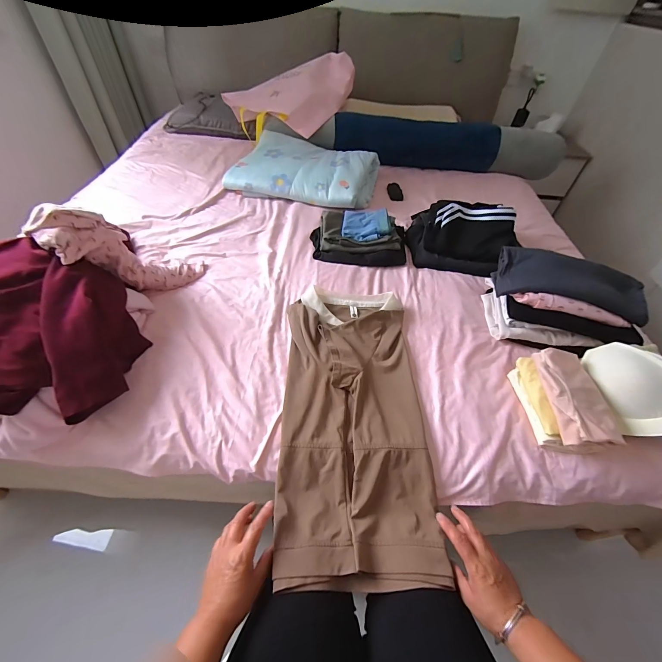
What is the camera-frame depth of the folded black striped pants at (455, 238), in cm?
95.9
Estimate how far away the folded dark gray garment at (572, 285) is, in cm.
73.6
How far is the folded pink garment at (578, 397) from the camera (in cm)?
61.2
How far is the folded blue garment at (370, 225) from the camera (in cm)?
96.1
